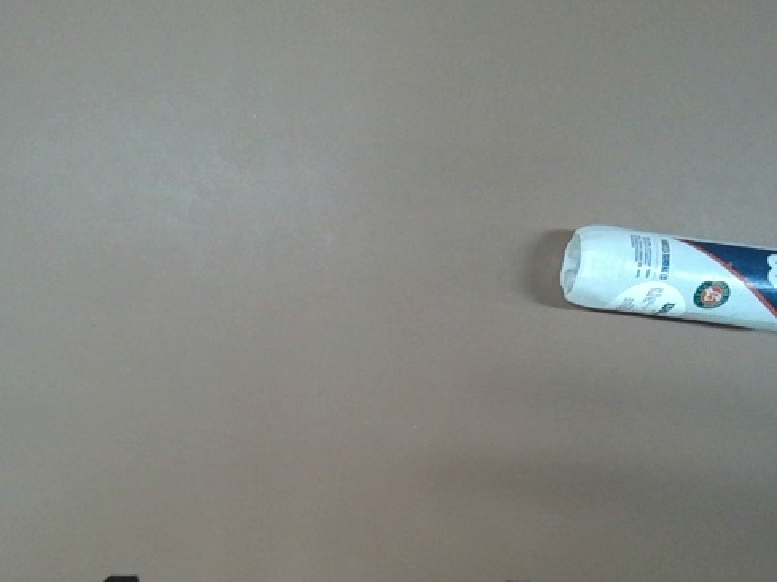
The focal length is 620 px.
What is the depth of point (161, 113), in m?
0.607
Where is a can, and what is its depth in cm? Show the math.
Position in the image: (616, 269)
Opposite edges: (689, 318), (700, 241)
Span in the image = sqrt((700 - 689)**2 + (318 - 241)**2) = 78 px
Real span ~ 6.9 cm
Distance from the camera = focal length * real span / span in the image = 620 * 6.9 / 78 = 54.8 cm
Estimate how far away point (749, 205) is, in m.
0.593
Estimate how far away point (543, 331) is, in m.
0.626
